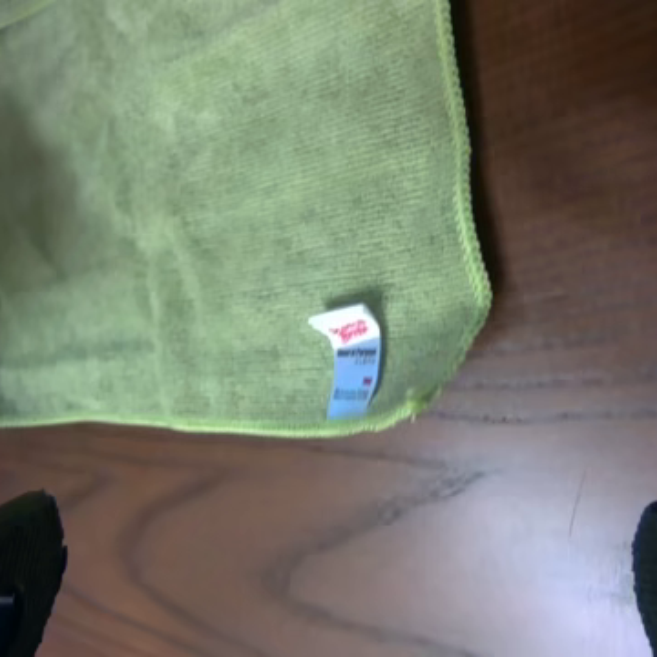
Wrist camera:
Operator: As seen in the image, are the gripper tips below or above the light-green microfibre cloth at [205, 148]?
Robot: Below
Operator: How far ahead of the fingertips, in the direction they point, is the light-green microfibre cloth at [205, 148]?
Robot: ~6.2 inches
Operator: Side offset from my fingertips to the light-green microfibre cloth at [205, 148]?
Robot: 2.1 inches to the left
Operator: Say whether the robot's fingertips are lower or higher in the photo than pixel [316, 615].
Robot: Higher
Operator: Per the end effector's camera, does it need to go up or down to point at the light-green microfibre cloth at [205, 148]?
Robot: Up
